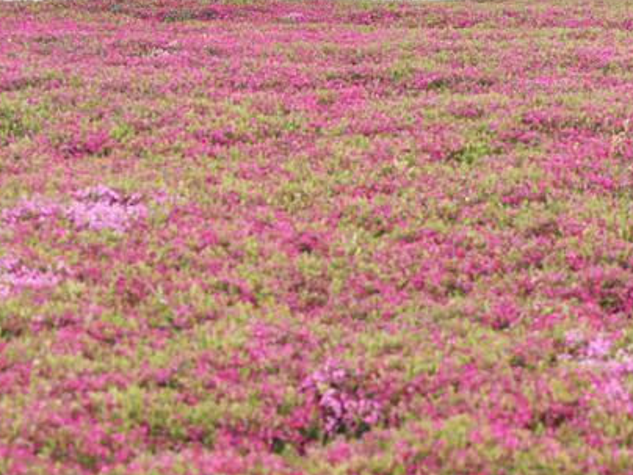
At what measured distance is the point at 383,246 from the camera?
15.7m

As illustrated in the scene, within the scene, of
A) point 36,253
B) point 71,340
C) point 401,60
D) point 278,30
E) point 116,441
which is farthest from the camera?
point 278,30

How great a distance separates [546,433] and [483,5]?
3440 cm

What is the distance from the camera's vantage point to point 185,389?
37.9 feet

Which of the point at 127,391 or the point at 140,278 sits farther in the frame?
the point at 140,278

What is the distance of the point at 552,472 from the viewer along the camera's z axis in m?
10.4

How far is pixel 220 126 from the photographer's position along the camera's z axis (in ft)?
70.7

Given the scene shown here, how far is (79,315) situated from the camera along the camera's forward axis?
12.8 metres

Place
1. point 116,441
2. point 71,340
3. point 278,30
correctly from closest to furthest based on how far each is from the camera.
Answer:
point 116,441 → point 71,340 → point 278,30

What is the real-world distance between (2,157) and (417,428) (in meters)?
11.2

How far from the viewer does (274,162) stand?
769 inches

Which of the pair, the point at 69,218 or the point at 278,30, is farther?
the point at 278,30

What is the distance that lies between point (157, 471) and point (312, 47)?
21336 mm

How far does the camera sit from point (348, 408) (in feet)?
37.8

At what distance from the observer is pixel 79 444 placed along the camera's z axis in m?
10.2

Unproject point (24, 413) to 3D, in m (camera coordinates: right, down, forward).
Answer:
(-2.88, 1.74, 10.56)

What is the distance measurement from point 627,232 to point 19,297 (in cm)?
856

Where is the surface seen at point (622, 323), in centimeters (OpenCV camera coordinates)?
(362, 103, 1362)

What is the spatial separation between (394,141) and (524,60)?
8892mm

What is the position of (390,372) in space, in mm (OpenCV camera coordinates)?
(796, 1467, 12080)

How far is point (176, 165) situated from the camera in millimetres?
19154

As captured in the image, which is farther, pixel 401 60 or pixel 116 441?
pixel 401 60

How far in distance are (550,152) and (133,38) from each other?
616 inches
